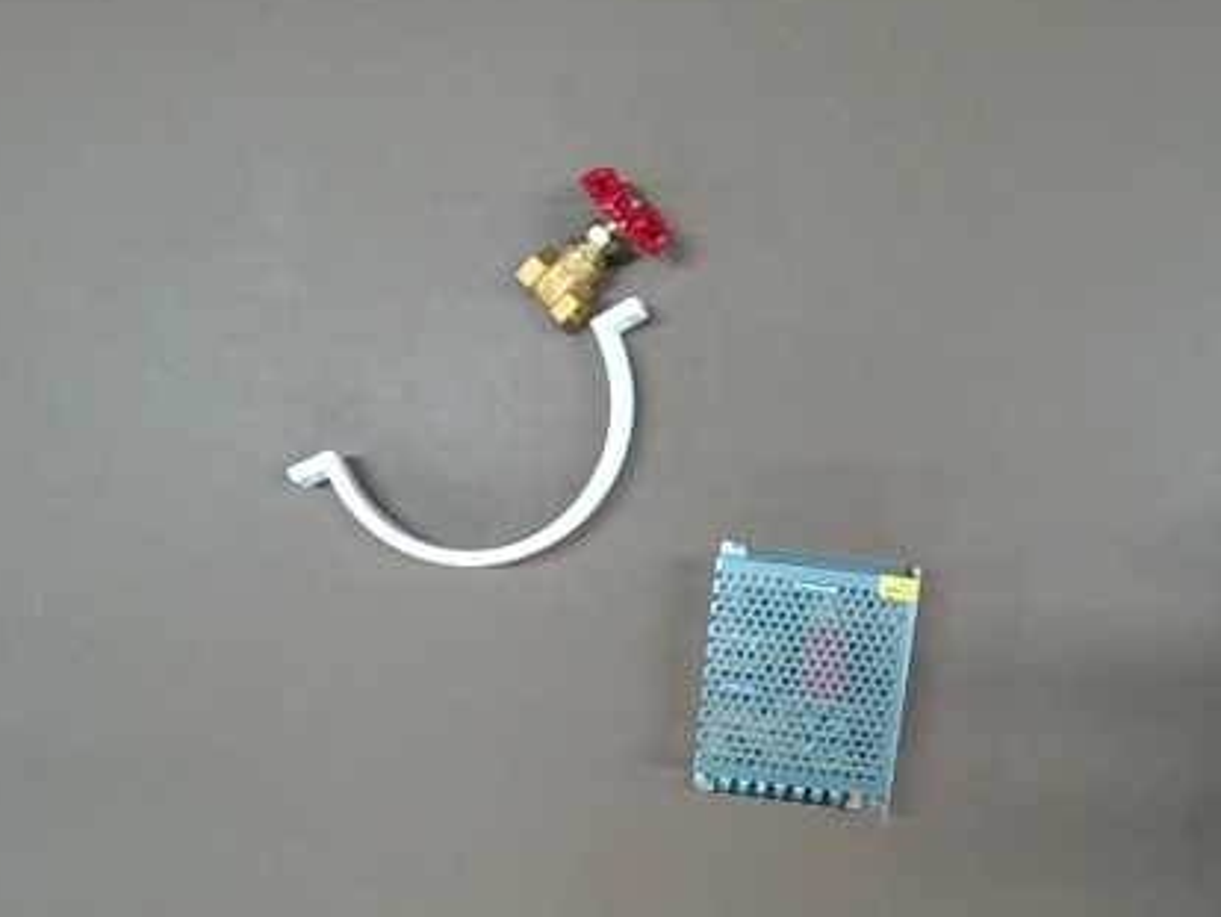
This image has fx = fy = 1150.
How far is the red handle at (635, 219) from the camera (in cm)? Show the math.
True size: about 5.1 cm
Edge pixels: (588, 172), (665, 249)
Size in the image = sqrt((665 - 588)^2 + (249 - 172)^2) = 109 px
Distance from the camera = focal length * true size / size in the image = 1150 * 5.1 / 109 = 53.8 cm
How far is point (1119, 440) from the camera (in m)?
0.579
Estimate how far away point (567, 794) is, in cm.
61.2
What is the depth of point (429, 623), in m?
0.606
